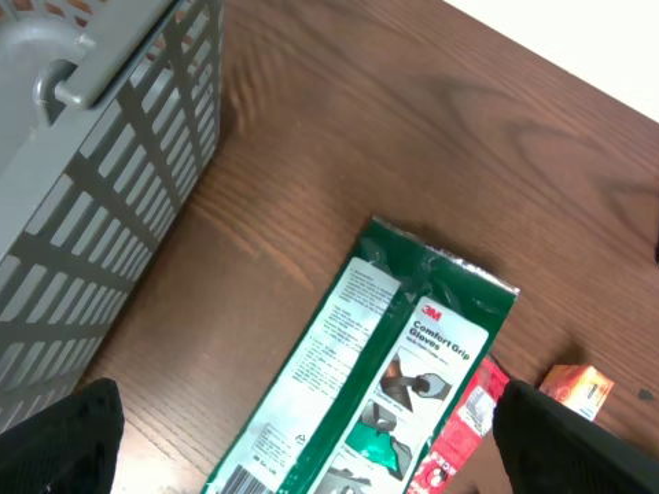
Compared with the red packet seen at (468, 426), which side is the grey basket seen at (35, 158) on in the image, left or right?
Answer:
left
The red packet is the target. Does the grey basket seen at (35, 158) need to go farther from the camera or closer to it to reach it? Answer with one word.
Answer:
farther
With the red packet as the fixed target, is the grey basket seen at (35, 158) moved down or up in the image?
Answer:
down
